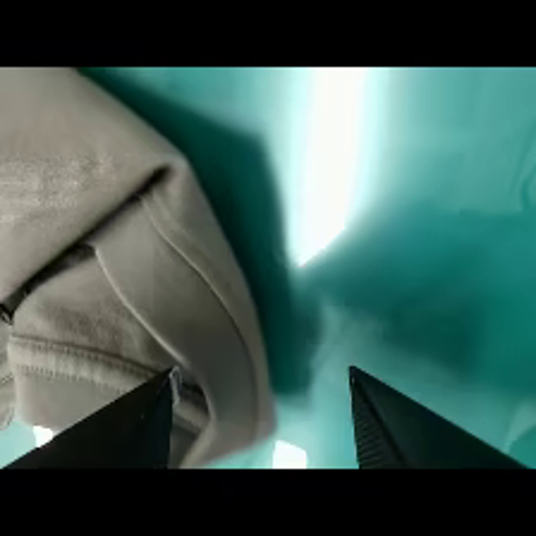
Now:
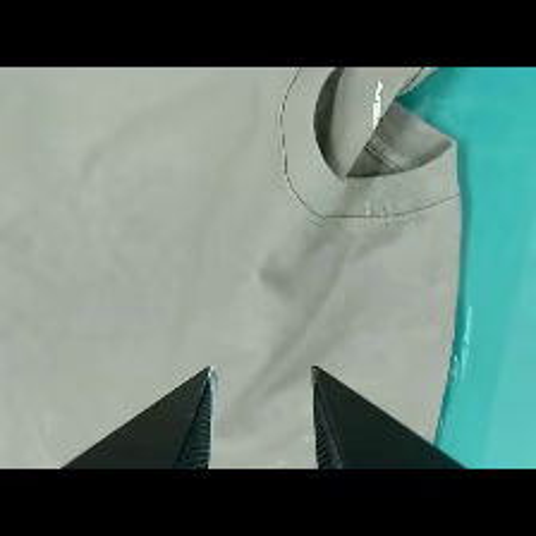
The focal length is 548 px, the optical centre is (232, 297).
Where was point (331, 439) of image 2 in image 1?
on the gripper
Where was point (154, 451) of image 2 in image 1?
on the gripper
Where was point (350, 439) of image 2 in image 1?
on the gripper
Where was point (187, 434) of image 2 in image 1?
on the gripper
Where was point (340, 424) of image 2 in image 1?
on the gripper
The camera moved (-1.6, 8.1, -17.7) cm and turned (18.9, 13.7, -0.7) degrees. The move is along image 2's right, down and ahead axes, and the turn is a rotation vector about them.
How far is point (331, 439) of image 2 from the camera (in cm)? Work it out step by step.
Same point in image 1: it moves with the camera, so can't triangulate
Estimated depth ≈ 14.5 cm
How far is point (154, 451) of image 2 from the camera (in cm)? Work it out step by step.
Same point in image 1: it moves with the camera, so can't triangulate
Estimated depth ≈ 11.2 cm
